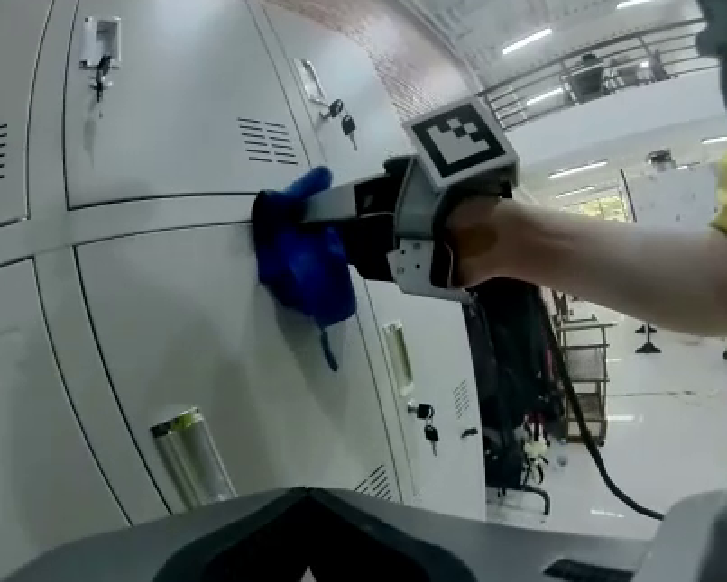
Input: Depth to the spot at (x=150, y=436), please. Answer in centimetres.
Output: 13.9 centimetres
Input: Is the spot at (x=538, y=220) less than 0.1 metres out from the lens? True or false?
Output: false
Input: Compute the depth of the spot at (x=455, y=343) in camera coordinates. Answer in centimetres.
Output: 51.9 centimetres
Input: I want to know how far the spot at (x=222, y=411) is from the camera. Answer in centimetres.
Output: 18.6 centimetres
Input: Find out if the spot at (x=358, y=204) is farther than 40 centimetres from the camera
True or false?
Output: false
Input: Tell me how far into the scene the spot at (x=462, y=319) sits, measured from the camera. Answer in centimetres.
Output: 56.5 centimetres
